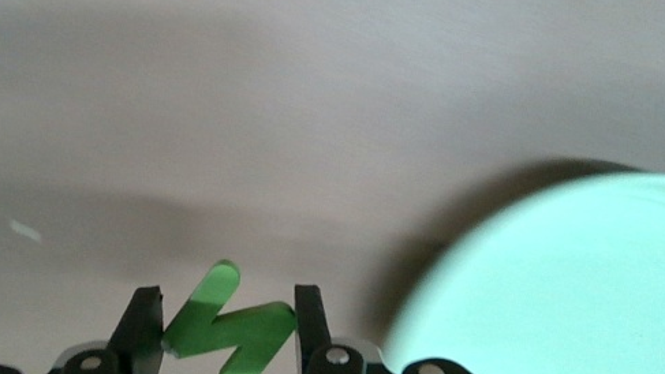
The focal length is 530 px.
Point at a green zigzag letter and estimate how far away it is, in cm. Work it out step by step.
Location: (228, 339)
Opposite edges: (188, 299), (269, 362)
Apparent size = sqrt((269 - 188)^2 + (362 - 299)^2) = 103 px
Actual size ≈ 2.8 cm
Depth = focal length * actual size / apparent size = 530 * 2.8 / 103 = 14.4 cm
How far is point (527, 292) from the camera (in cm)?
23.3
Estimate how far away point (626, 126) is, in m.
0.227
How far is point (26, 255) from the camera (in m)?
0.222
